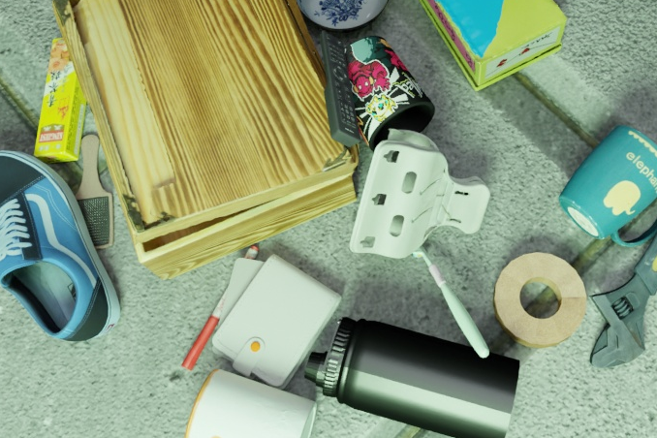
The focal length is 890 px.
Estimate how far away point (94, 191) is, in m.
0.982
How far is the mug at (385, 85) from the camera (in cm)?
97.5
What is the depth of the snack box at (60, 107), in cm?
102.3
